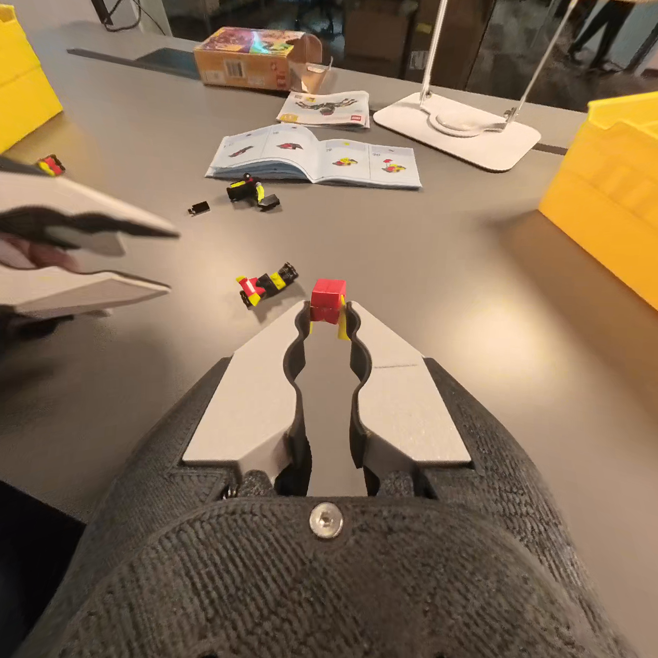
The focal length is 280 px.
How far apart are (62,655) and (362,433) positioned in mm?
58

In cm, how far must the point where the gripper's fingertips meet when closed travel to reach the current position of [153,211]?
27.1

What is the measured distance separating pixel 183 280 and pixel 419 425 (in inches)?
9.87

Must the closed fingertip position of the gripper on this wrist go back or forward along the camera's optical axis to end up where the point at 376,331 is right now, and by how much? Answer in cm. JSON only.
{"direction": "back", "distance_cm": 4.3}

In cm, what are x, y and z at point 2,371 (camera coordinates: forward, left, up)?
(20.3, 24.0, -3.1)

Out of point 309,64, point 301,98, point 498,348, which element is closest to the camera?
point 498,348

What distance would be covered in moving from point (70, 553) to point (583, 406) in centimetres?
39.4

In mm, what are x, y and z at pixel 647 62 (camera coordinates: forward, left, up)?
(2509, -2895, 2424)

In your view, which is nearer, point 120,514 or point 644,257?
point 120,514

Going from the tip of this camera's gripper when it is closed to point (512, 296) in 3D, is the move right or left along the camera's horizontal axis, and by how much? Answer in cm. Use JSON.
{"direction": "right", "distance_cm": 17.3}

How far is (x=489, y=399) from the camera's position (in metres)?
0.206

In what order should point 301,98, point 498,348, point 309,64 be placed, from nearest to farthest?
point 498,348, point 301,98, point 309,64

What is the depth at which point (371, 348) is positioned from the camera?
0.100 metres

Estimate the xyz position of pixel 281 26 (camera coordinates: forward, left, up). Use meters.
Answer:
(3.096, 0.529, 3.396)

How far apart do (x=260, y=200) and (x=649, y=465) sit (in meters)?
0.396

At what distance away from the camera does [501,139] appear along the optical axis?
413 mm

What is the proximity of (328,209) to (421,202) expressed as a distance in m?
0.114

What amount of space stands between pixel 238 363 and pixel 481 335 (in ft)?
0.704

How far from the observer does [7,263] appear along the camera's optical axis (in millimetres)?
155

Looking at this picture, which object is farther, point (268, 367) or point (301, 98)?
point (301, 98)

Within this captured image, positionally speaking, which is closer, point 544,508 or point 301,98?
point 544,508

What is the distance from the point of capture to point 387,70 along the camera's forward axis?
7.406ft

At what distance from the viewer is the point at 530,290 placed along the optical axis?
0.264 m

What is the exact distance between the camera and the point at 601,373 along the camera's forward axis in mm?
221

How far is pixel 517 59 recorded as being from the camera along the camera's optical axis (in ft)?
9.027

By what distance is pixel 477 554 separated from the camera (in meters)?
0.046

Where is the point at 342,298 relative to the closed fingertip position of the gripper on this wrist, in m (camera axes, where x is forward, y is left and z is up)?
(-0.003, -0.008, 0.003)
